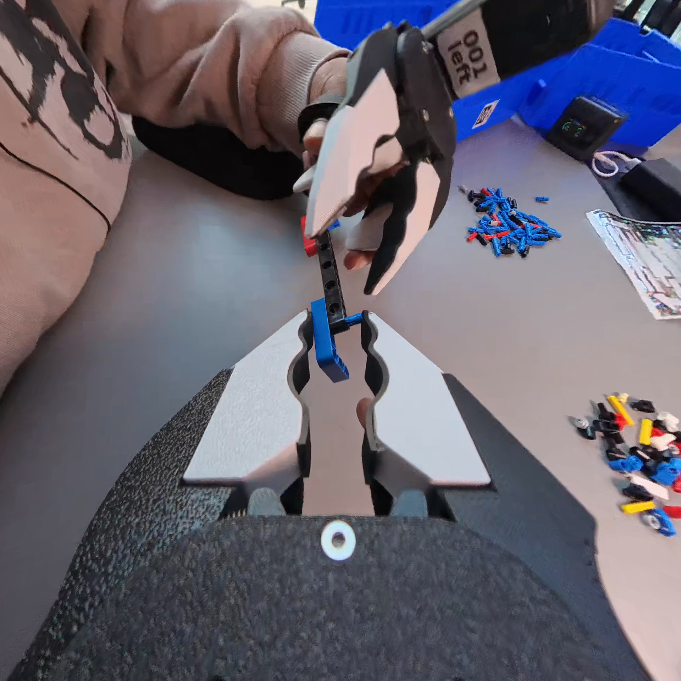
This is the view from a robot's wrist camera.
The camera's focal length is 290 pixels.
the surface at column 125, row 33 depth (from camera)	225mm.
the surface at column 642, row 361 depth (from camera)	260mm.
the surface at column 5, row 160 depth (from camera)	155mm.
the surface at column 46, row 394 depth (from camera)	168mm.
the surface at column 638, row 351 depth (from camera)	266mm.
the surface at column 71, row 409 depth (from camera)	167mm.
